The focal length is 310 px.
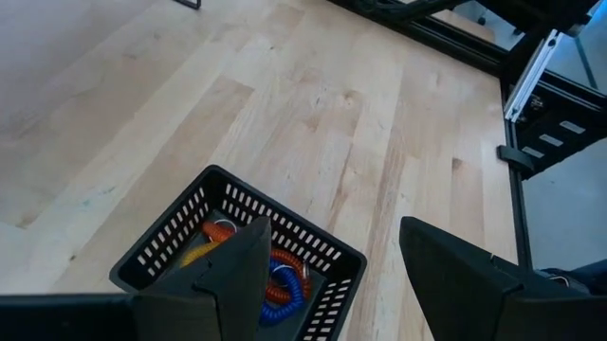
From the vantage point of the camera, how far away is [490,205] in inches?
15.52

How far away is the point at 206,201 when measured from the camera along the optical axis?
0.273m

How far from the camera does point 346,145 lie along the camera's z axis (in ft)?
1.260

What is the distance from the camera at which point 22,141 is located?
0.282 meters

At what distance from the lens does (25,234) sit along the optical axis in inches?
9.61

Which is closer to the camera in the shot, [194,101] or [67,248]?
[67,248]

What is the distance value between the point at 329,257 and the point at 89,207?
0.214m

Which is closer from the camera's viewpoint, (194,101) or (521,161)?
(194,101)

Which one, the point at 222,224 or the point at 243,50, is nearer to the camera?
the point at 222,224

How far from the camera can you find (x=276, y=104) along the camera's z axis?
15.36 inches

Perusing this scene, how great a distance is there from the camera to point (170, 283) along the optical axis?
62mm

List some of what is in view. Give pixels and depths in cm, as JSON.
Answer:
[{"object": "coil-filled basket", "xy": [171, 256], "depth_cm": 25.7}]

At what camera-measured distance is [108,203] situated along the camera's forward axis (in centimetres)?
27.3

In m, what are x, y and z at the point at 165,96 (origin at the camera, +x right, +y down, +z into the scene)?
(-0.162, -0.089, 0.352)

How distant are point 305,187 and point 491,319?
10.95 inches

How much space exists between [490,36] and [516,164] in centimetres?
34.5

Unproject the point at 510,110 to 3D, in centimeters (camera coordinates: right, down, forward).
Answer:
(34.1, -10.6, 50.7)

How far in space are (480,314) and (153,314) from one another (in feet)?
0.208
